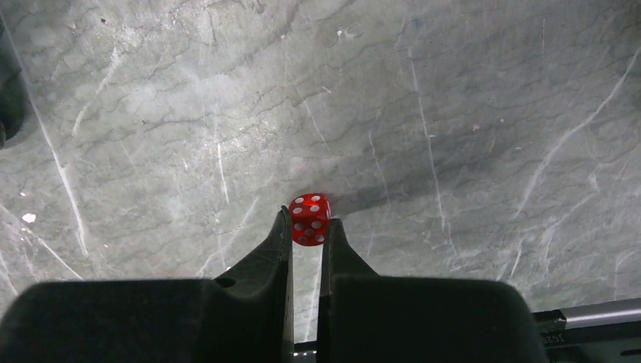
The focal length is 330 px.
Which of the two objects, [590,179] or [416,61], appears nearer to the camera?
[416,61]

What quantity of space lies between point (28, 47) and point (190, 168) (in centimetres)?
7.3

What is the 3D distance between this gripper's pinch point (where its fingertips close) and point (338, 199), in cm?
1.6

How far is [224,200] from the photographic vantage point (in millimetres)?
158

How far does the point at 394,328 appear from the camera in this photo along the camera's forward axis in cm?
3.0

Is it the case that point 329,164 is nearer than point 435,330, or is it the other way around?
point 435,330

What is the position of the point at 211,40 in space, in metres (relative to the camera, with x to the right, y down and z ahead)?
(-0.042, -0.051, 0.120)

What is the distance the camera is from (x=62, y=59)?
0.125 meters

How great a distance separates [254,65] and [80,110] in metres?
0.077

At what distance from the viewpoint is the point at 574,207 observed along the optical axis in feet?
0.507

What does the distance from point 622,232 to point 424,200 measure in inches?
4.06

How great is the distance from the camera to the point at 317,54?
121 millimetres

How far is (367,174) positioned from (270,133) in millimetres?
47

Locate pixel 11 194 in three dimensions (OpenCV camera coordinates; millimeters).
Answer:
(-155, 7, 159)

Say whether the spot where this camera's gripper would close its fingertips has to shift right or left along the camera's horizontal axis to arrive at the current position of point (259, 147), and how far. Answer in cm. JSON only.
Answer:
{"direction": "left", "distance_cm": 2.3}

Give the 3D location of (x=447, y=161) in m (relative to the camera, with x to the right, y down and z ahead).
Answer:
(0.053, -0.008, 0.143)

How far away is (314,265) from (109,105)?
11.2 centimetres

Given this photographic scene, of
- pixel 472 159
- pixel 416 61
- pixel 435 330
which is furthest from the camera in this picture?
pixel 472 159

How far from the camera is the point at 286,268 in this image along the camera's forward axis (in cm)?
8.8

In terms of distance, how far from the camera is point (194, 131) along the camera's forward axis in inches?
5.47

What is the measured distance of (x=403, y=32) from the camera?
0.382ft

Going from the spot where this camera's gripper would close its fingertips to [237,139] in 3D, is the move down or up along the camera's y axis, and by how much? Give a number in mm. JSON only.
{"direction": "up", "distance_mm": 36}

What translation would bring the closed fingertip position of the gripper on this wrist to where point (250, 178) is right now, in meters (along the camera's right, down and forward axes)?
(-0.029, -0.020, 0.001)

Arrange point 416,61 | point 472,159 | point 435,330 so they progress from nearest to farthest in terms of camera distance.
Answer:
point 435,330
point 416,61
point 472,159

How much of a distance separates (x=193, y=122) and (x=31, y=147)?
3.07 inches

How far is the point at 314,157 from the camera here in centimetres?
14.4
